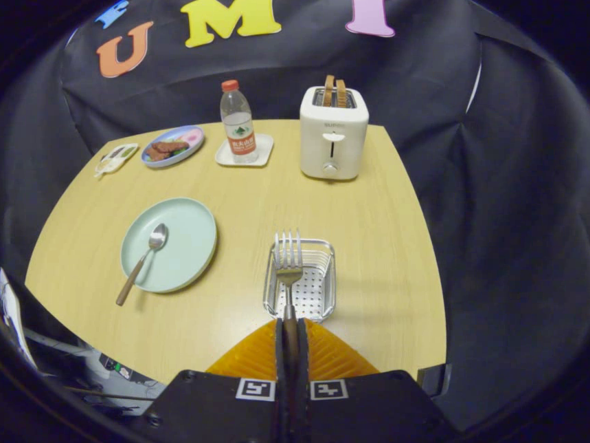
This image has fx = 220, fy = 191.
What depth would a depth sensor at the camera report for the small white tray located at (262, 153)? Reply in plain English. -> Its depth is about 20.3 in.
How far off is the white toaster located at (333, 141) from the blue-rimmed plate located at (188, 138)? Reply in plain English. -> roughly 18.2 in
Farther one, the spot at (169, 258) or the blue-rimmed plate located at (188, 138)? Reply in plain English. -> The blue-rimmed plate located at (188, 138), by depth.
Which one is less deep in the scene, the white toaster located at (333, 141) or the small white dish located at (117, 157)? Reply in plain English. -> Should be the white toaster.
Say the depth of the spot at (200, 325). Reply in plain English. -> Roughly 10.6 in.
Please determine how far apart the spot at (274, 215) and the spot at (117, 155) are. Reply in plain English. -> About 26.4 in, straight-line.
How much distance separates the camera from the pale green plate located at (187, 247)? Reply in plain English. -> 13.9 in, roughly.
